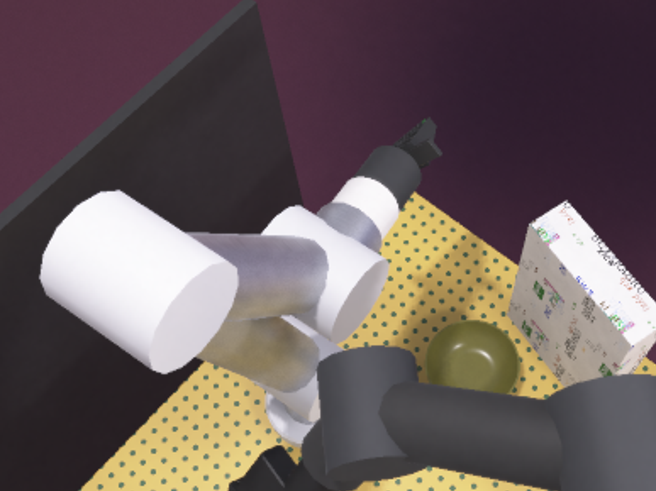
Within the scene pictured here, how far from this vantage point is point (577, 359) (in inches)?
45.77

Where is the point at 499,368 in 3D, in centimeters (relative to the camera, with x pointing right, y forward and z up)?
(24.9, 128.1, -17.9)

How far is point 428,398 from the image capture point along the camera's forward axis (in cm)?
70.4

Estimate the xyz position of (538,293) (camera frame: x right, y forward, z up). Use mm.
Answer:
(278, 1165, -64)

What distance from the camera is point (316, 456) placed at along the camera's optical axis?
2.525ft

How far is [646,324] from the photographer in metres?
0.999

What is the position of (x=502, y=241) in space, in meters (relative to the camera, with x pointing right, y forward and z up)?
(0.429, 2.178, 0.010)

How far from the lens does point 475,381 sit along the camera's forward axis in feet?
4.194

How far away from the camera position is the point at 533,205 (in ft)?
7.268

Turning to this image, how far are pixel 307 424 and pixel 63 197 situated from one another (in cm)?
46.9

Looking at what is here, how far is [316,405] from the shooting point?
3.576 feet

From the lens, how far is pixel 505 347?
1.277 m

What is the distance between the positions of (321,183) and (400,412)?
161.7 cm

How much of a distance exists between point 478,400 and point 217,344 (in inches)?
9.46

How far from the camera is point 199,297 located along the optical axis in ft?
2.183

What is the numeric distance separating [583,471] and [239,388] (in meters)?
0.780
